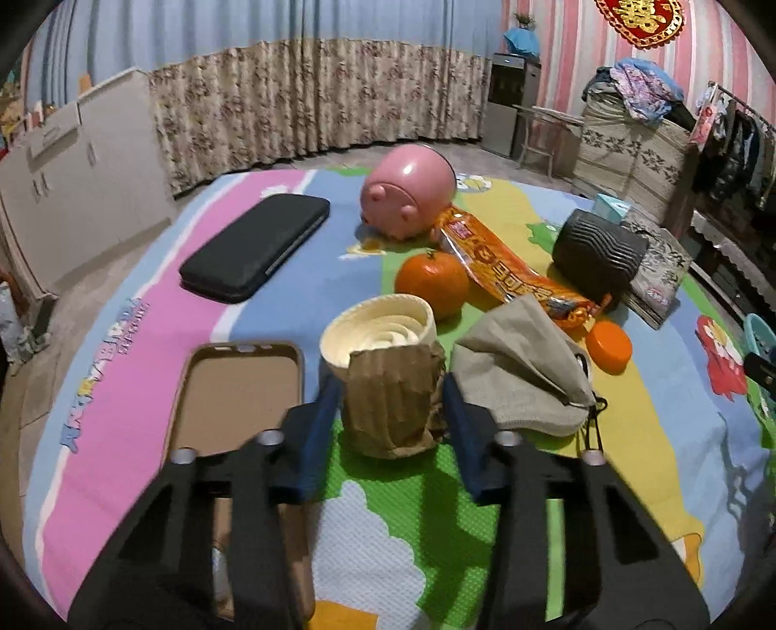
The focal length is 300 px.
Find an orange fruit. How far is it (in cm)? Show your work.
Location: (432, 284)
Edge pixels: (405, 260), (464, 303)
Apparent size = √((464 - 405)² + (303 - 260)²) = 73 px
True size ≈ 4.5 cm
Depth = focal length × true size / apparent size = 300 × 4.5 / 73 = 18.5 cm
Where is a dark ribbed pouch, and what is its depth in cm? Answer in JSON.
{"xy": [599, 252], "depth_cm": 18.8}
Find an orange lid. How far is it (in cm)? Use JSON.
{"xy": [609, 347], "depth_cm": 16.5}
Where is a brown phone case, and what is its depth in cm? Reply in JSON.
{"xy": [238, 388], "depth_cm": 14.5}
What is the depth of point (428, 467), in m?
0.123
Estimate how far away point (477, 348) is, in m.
0.159
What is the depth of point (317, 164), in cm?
191.1
